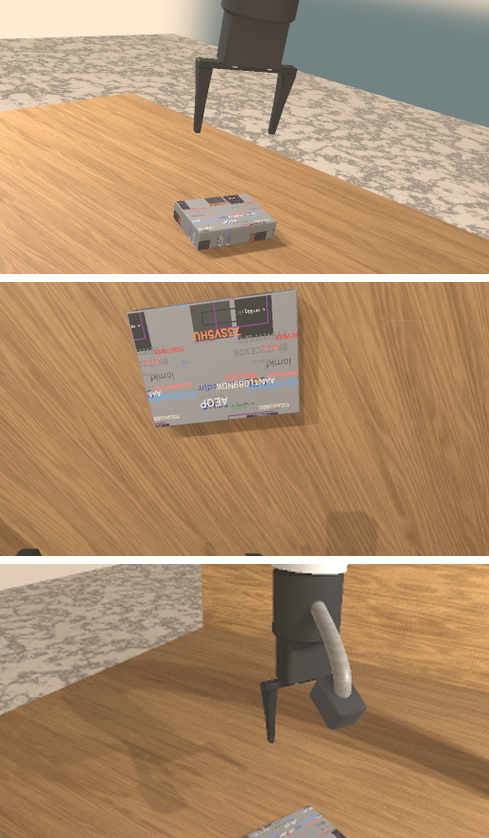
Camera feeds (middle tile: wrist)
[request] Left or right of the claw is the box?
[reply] Right.
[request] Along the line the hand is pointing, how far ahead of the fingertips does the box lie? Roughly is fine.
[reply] ~112 millimetres.
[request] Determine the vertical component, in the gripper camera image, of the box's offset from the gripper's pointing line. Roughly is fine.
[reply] Up by 39 millimetres.
